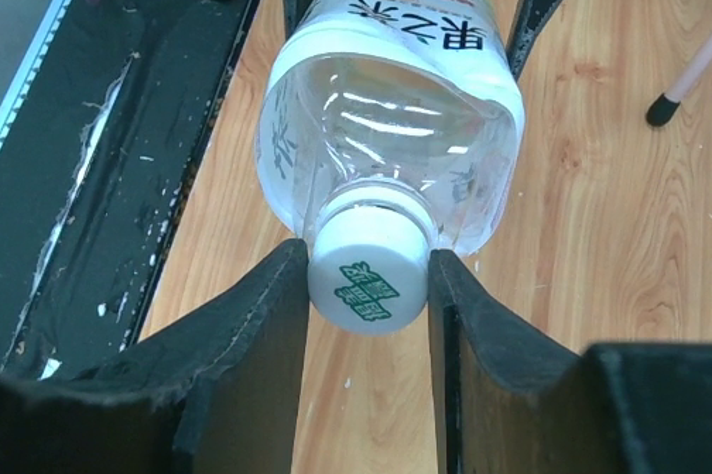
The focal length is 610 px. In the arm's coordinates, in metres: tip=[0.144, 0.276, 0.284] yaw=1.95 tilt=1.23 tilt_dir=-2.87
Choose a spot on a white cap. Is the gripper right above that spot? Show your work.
White cap: at (366, 271)
Where the gripper would land: (368, 260)
Gap right in the image ≈ -0.002 m
Gap up in the image ≈ -0.006 m
Image right, in the arm's axes = (cos(yaw), sin(yaw)) = (cos(1.95), sin(1.95)) = (-0.370, 0.929)
Image up, in the arm's axes = (-sin(yaw), cos(yaw)) = (-0.929, -0.370)
Move = gap right · image right + gap up · image up = -0.002 · (-0.370, 0.929) + (-0.006) · (-0.929, -0.370) = (0.006, 0.000) m
Target = tip + move = (0.144, 0.276) + (0.006, 0.000) = (0.150, 0.276) m
Distance to move = √(0.006² + 0.000²) = 0.006 m
Lined up (within 0.02 m)? 0.006 < 0.02, so yes
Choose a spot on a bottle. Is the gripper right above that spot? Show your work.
Bottle: at (392, 109)
Where the gripper would land: (368, 260)
Gap right in the image ≈ 0.009 m
Gap up in the image ≈ 0.048 m
Image right, in the arm's axes = (cos(yaw), sin(yaw)) = (cos(1.95), sin(1.95)) = (-0.370, 0.929)
Image up, in the arm's axes = (-sin(yaw), cos(yaw)) = (-0.929, -0.370)
Move = gap right · image right + gap up · image up = 0.009 · (-0.370, 0.929) + 0.048 · (-0.929, -0.370) = (-0.048, -0.009) m
Target = tip + move = (0.144, 0.276) + (-0.048, -0.009) = (0.096, 0.267) m
Distance to move = √((-0.048)² + (-0.009)²) = 0.049 m
Lined up (within 0.02 m)? 0.049 ≥ 0.02, so no
